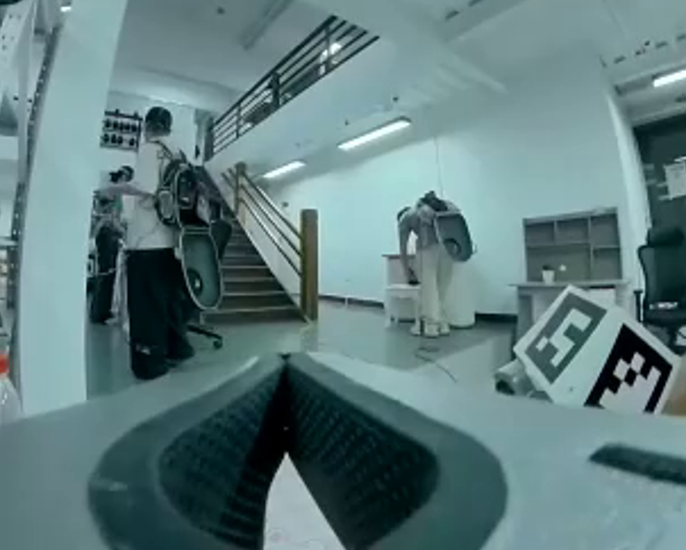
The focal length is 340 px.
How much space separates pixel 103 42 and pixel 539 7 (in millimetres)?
3116

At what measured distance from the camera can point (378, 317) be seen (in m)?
4.105

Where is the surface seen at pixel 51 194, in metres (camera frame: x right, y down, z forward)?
(-0.991, -0.230, 0.892)

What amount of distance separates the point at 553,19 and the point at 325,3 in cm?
205.5

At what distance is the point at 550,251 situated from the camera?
10.341 feet

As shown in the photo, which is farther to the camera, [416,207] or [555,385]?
[416,207]

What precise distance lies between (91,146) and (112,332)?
7.203 ft

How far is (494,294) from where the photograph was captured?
3569 mm

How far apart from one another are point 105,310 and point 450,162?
4.032m

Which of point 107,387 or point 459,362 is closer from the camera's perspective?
point 107,387

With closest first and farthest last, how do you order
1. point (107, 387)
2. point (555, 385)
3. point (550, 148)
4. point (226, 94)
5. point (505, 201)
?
1. point (555, 385)
2. point (107, 387)
3. point (550, 148)
4. point (505, 201)
5. point (226, 94)

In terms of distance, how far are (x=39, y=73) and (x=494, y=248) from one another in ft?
12.673

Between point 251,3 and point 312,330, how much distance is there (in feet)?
12.840

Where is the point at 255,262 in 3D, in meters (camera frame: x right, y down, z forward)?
(-1.026, -0.128, 4.002)

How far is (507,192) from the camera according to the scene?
338.2 centimetres

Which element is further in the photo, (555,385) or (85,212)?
(85,212)

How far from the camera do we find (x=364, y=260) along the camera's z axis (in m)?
4.639

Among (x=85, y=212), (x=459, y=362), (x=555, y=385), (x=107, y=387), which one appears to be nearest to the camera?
(x=555, y=385)

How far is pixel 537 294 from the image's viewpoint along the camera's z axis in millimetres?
3158

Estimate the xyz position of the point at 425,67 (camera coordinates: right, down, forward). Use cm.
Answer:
(81.8, -181.7, 273.3)

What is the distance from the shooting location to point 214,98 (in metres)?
5.171

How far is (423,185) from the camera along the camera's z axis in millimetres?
4010

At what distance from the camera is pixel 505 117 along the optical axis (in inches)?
129.31
